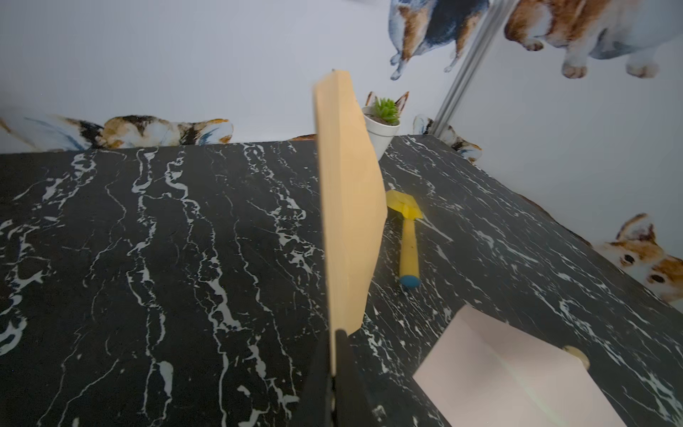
To bring the cream envelope within the gripper's grasp, should the gripper travel toward the camera image's left side?
Options: no | yes
no
To centre the cream envelope, which direction would be counterproductive to pan, right or left?
Options: right | left
left
